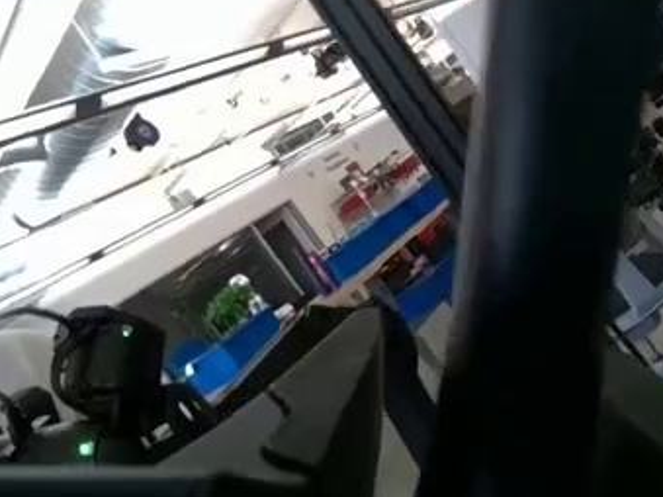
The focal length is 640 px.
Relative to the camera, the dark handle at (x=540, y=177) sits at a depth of 0.06m.
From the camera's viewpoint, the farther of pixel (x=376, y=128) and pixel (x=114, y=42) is pixel (x=376, y=128).
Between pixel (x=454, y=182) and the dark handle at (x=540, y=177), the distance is 0.42m.
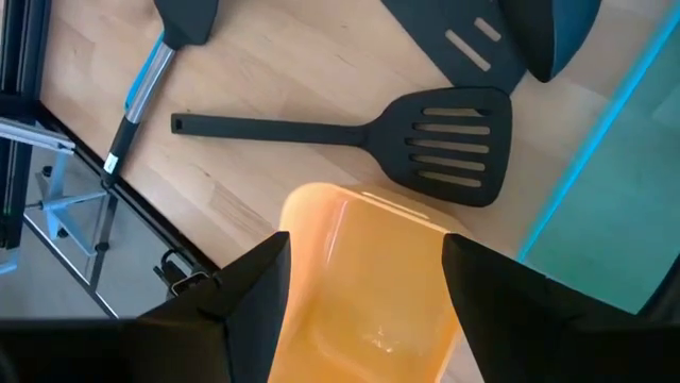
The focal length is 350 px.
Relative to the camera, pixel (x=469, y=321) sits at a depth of 0.09m.
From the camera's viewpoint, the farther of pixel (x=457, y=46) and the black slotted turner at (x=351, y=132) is the black slotted turner at (x=351, y=132).
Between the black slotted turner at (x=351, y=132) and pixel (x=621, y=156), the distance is 0.19m.
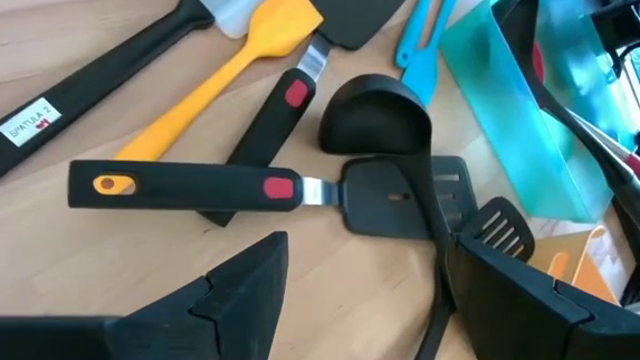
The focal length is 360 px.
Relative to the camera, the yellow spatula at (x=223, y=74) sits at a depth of 0.25m.
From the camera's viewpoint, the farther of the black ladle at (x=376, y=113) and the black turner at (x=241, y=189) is the black ladle.
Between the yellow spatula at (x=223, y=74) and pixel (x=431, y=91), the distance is 0.20m.
